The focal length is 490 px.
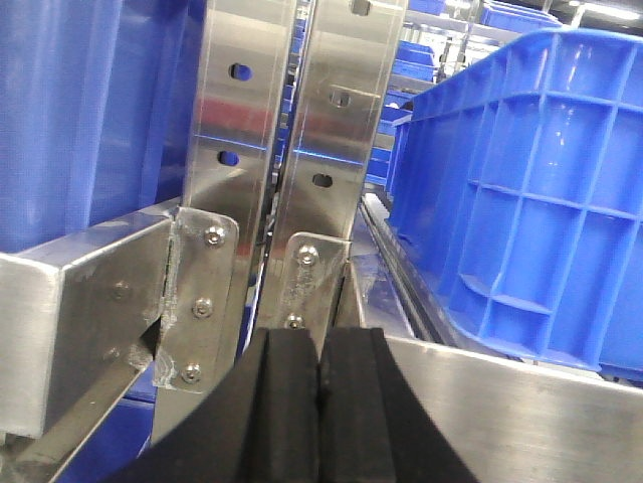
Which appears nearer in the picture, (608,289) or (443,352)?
(443,352)

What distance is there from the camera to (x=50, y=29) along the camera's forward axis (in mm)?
197

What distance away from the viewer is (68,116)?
0.713 ft

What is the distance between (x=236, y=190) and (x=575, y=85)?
18.4 centimetres

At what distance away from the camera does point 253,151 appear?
28.9cm

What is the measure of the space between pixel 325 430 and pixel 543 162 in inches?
8.29

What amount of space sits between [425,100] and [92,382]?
1.357 ft

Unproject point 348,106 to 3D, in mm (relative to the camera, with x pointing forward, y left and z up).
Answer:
(287, -19, 64)

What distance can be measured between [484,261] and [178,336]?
196 millimetres

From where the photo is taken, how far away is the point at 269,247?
0.325 m

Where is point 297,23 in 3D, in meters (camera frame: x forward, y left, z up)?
(0.280, 0.009, 0.108)

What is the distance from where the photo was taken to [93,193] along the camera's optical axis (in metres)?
0.243

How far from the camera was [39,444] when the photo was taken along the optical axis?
0.226 metres

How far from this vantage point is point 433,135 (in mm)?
464

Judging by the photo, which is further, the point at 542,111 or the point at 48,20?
the point at 542,111

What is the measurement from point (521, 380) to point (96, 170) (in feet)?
0.673

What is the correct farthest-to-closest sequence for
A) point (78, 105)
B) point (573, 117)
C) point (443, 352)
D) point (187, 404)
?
point (187, 404)
point (573, 117)
point (78, 105)
point (443, 352)

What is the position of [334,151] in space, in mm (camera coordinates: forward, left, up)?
(295, -12, 39)

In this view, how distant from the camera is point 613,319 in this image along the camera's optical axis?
0.262 meters

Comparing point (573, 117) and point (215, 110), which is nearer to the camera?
point (573, 117)

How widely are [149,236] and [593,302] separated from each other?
0.232 metres

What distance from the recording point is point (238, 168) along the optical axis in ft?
0.960

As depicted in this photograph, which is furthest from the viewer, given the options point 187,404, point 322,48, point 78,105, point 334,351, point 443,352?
point 187,404
